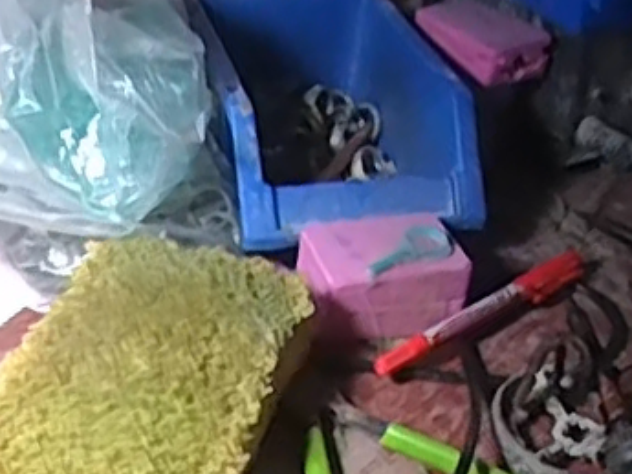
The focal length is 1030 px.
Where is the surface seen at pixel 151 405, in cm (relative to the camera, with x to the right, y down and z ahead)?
(-5.8, 5.9, 36.1)

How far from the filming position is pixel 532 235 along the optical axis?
1.826 ft

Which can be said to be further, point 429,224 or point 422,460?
point 429,224

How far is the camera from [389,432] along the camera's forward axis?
410 mm

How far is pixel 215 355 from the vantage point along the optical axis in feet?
1.236

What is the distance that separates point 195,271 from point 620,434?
17.5cm

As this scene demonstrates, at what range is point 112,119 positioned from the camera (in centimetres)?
41.9

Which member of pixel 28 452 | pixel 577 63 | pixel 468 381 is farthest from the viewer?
pixel 577 63

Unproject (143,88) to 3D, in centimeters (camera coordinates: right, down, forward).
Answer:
(-7.3, -6.3, 43.4)

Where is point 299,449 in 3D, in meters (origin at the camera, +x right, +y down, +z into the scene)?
(-0.006, 0.082, 0.396)

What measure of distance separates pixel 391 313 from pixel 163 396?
133 millimetres

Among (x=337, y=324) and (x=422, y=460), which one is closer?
(x=422, y=460)

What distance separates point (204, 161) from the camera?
0.473 m

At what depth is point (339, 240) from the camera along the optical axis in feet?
1.523

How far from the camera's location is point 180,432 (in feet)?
1.167

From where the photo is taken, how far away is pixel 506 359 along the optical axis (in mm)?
466

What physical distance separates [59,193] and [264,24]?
212 millimetres

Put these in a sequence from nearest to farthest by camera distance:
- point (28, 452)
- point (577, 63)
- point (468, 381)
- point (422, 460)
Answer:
point (28, 452) < point (422, 460) < point (468, 381) < point (577, 63)

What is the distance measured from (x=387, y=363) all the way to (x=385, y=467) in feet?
0.161

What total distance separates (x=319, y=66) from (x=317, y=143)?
0.086m

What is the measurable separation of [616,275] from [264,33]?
0.236 m

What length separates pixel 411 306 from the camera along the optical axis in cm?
46.2

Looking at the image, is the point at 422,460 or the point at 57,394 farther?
the point at 422,460
